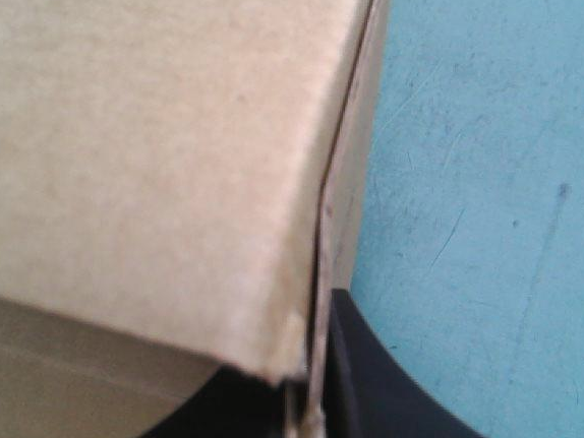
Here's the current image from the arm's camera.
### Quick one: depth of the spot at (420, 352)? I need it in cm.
29.4 centimetres.

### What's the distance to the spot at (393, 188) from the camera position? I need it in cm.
32.3 centimetres.

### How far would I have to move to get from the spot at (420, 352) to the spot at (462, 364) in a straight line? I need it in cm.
2.4 centimetres.

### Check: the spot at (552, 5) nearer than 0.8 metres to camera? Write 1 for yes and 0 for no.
1

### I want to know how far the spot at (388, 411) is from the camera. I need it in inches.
2.9 inches.

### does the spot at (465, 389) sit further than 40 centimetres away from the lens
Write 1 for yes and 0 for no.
0

